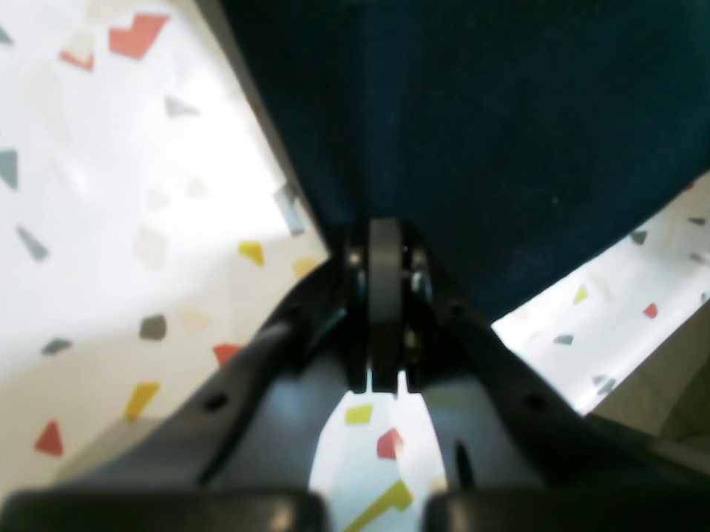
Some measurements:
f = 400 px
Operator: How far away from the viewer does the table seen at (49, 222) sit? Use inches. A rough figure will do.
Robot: approx. 4 inches
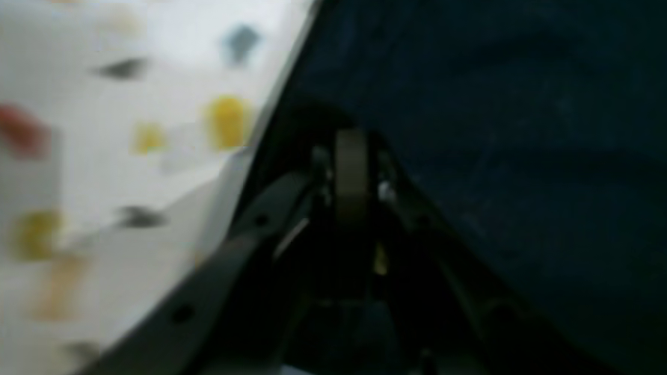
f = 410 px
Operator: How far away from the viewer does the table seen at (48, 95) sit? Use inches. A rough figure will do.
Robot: approx. 4 inches
